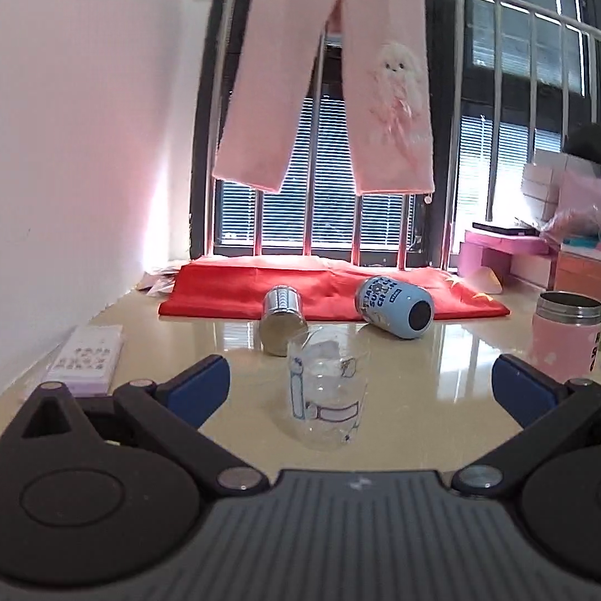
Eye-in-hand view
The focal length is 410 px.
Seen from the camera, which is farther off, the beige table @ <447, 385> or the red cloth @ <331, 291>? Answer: The red cloth is the more distant one.
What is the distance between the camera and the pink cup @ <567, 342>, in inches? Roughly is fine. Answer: Roughly 15 inches.
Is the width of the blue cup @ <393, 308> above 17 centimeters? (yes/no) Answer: No
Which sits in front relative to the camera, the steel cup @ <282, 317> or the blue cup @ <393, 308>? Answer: Should be the steel cup.
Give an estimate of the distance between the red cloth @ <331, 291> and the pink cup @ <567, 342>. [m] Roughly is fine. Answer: Straight line: 0.51 meters.
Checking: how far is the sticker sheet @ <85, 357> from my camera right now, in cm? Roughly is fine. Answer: It's about 43 centimeters away.
